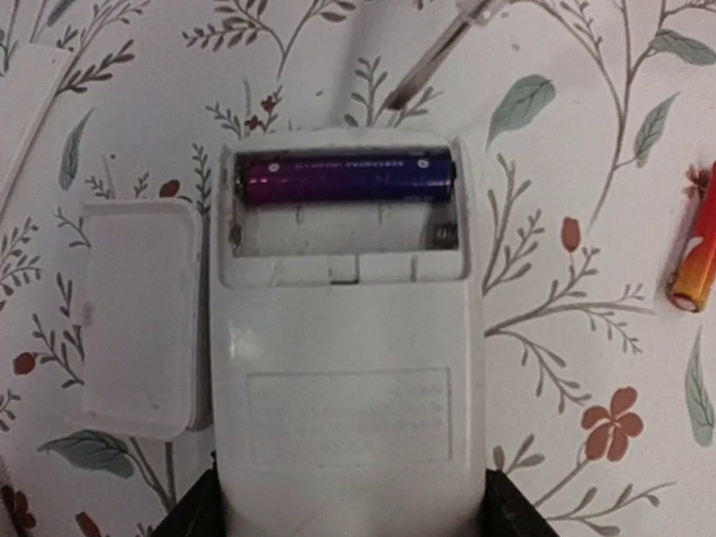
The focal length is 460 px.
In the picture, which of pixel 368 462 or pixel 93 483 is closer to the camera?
pixel 368 462

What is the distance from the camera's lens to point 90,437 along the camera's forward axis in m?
0.103

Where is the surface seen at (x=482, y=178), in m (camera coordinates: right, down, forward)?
(0.030, -0.021, 0.106)

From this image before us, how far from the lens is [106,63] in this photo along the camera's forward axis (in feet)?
0.385

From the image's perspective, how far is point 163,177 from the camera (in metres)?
0.111

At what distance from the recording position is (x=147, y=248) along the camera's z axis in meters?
0.108

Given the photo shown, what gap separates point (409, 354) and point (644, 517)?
8.1cm

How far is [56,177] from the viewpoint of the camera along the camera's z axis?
0.113m

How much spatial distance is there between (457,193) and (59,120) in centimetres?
11.7

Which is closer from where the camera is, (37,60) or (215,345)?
(215,345)

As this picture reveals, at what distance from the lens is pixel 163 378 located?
103 mm

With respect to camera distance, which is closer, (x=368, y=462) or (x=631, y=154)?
(x=368, y=462)

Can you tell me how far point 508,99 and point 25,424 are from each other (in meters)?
0.160

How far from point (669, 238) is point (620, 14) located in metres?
0.070

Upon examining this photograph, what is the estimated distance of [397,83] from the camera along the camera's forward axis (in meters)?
0.111

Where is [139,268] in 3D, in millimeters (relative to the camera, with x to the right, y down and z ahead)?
(-55, 0, 108)

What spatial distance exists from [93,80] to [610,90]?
0.492 feet

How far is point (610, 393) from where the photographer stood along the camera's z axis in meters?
0.098

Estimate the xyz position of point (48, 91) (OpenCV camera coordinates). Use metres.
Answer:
(-0.096, -0.054, 0.115)

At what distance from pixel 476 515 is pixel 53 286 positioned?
11.9cm

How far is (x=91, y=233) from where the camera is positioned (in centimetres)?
11.0
